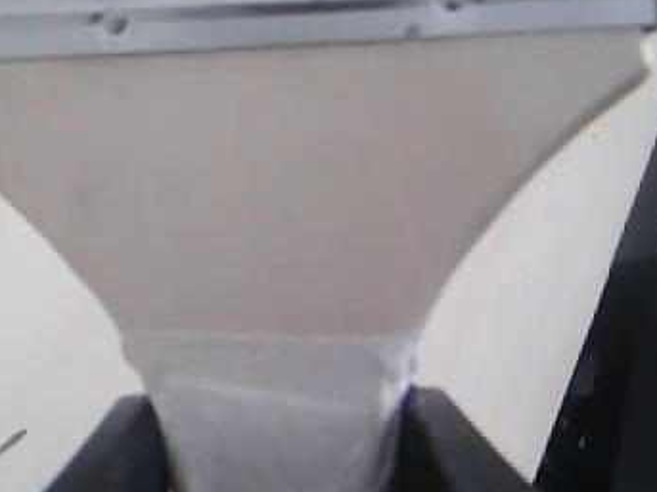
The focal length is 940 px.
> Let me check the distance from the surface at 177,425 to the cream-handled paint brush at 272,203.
2.6 cm
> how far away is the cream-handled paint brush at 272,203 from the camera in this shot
9.6 cm
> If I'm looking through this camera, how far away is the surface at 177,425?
9.9 cm
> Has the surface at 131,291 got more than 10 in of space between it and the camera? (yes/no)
No
